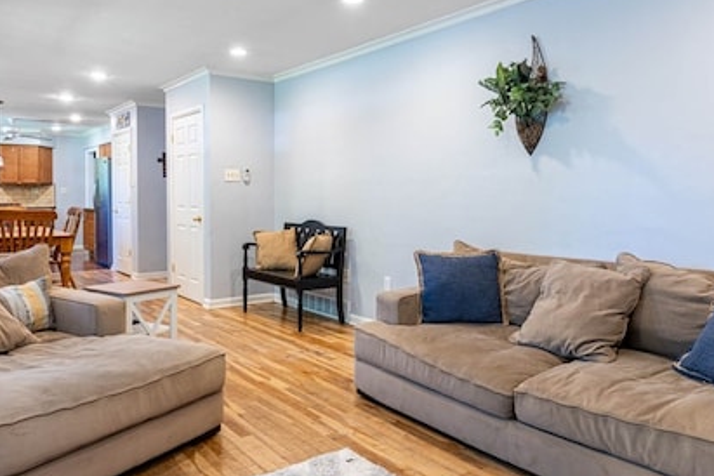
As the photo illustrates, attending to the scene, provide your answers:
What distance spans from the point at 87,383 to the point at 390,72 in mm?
3383

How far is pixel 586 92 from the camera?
10.9 feet

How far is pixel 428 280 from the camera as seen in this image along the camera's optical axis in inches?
131

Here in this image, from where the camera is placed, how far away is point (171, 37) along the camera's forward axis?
4332 mm

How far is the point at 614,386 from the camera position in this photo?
2.25 m

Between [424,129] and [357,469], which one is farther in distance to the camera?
[424,129]

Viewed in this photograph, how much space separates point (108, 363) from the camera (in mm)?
2339

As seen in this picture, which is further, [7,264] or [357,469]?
[7,264]

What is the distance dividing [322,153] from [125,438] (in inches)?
139

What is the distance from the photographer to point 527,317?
3.18 meters

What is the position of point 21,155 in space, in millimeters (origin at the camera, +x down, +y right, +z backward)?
(-1552, -6299, -10076)

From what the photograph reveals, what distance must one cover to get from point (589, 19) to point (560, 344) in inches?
74.9

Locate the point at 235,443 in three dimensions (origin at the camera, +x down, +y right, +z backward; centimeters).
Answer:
(98, -58, -268)

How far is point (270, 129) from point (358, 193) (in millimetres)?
1586

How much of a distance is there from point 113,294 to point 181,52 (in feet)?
7.97

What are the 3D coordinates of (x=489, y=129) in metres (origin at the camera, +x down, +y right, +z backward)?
(-0.75, 0.90, -3.83)

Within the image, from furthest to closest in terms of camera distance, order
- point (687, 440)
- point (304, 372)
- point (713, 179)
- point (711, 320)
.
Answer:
point (304, 372) → point (713, 179) → point (711, 320) → point (687, 440)

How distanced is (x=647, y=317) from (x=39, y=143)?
11.0m

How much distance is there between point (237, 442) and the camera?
2700 mm

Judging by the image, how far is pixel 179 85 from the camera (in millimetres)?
6080

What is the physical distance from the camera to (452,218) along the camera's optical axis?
4.15m

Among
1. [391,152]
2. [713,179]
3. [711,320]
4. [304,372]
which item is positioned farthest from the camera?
[391,152]
